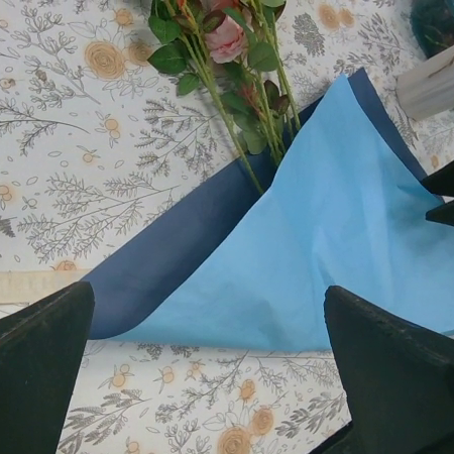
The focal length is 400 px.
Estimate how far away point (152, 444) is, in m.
0.357
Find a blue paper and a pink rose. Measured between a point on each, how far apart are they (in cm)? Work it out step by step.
Blue paper: pixel (338, 219), depth ~ 48.2 cm
Pink rose: pixel (226, 42), depth ~ 41.3 cm
Gap across the image ~ 22.8 cm
Depth gap = 48.2 - 41.3 = 6.9 cm
Total distance = sqrt(gap across the image**2 + depth gap**2) = sqrt(22.8**2 + 6.9**2) = 23.8 cm
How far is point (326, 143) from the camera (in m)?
0.474
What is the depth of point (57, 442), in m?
0.118
